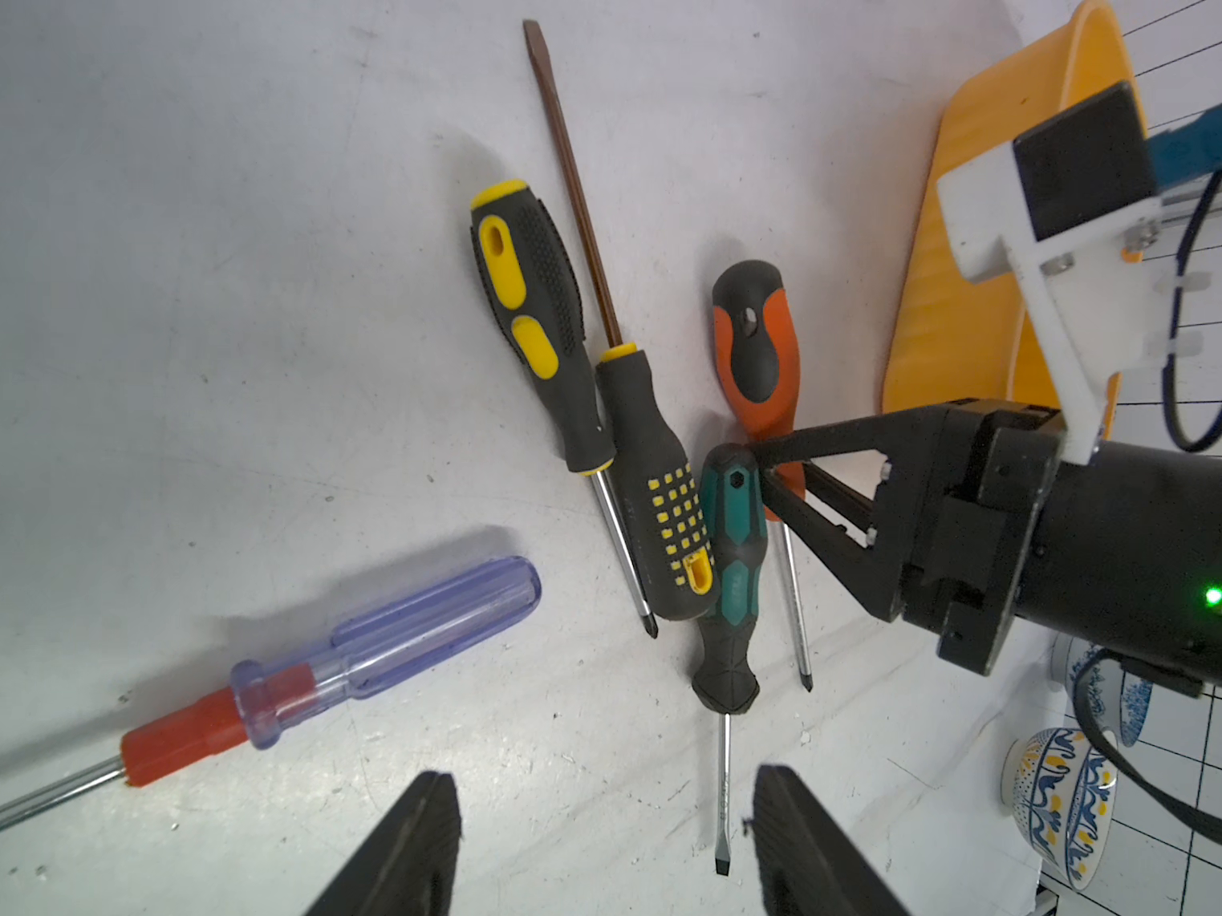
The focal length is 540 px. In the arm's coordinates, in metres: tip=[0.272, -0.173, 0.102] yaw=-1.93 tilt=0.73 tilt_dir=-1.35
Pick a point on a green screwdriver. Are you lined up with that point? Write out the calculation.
Green screwdriver: at (731, 567)
Going straight down, the gripper lands at: (434, 654)
Gap right in the picture ~ 0.112 m
Gap up in the picture ~ 0.009 m
Picture right, in the arm's axes = (cos(yaw), sin(yaw)) = (cos(-1.93), sin(-1.93)) = (-0.352, -0.936)
Picture up, in the arm's axes = (-sin(yaw), cos(yaw)) = (0.936, -0.352)
Move = gap right * picture right + gap up * picture up = 0.112 * (-0.352, -0.936) + 0.009 * (0.936, -0.352) = (-0.031, -0.108) m
Goal = tip + move = (0.272, -0.173) + (-0.031, -0.108) = (0.241, -0.281) m
Distance to move = sqrt((-0.031)**2 + (-0.108)**2) = 0.112 m
Lined up (within 0.02 m)? 0.112 >= 0.02, so no
